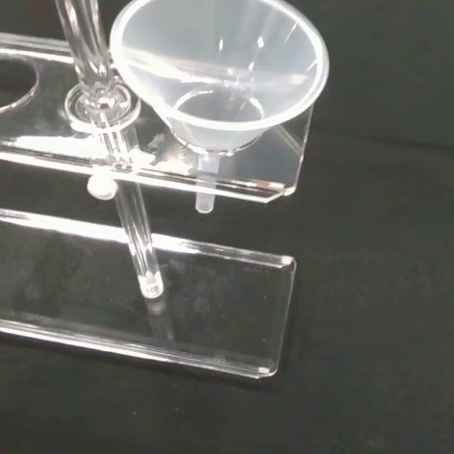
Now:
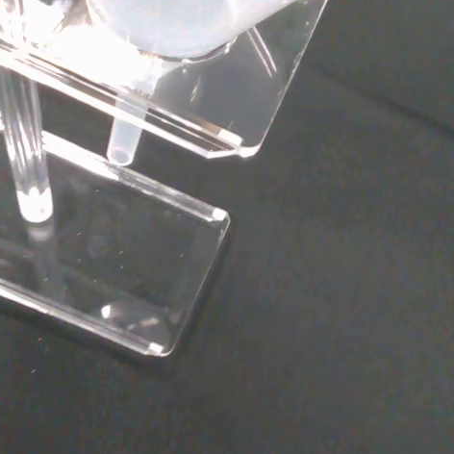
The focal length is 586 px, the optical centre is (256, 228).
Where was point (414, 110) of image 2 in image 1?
[424, 141]
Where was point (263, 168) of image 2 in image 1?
[311, 218]
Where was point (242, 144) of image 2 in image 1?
[285, 187]
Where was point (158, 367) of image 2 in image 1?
[268, 387]
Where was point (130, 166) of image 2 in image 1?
[210, 241]
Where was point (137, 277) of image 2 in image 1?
[235, 322]
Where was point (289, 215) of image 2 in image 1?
[341, 248]
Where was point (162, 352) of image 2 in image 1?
[269, 373]
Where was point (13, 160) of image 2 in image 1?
[134, 254]
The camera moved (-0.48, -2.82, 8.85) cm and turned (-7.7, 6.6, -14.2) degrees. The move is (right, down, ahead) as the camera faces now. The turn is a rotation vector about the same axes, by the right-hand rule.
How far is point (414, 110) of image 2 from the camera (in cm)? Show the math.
Same point in image 1: (424, 141)
Lens distortion: small
With the camera's turn undone = (424, 141) rotated by (7.7, -6.6, 14.2) degrees = (382, 99)
Disparity in x = 382 - 414 = -32 px
Pixels from centre = 382 - 256 = 126 px
Depth = (focal length * move right - pixels from centre * move ahead) / disparity = (586 * (-0.48) - 126 * 8.85) / (-32) = (-281.28 - 1115.1) / (-32) = -1396.38 / (-32) = 43.6 cm
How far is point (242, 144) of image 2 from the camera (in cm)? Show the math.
Same point in image 1: (285, 187)
Lens distortion: small
With the camera's turn undone = (285, 187) rotated by (7.7, -6.6, 14.2) degrees = (237, 108)
Disparity in y = 108 - 144 = -36 px
Pixels from centre = 108 - 228 = -120 px
Depth = (focal length * move down - pixels from centre * move ahead) / disparity = (586 * (-2.82) - (-120) * 8.85) / (-36) = (-1652.52 - (-1062)) / (-36) = -590.52 / (-36) = 16.4 cm
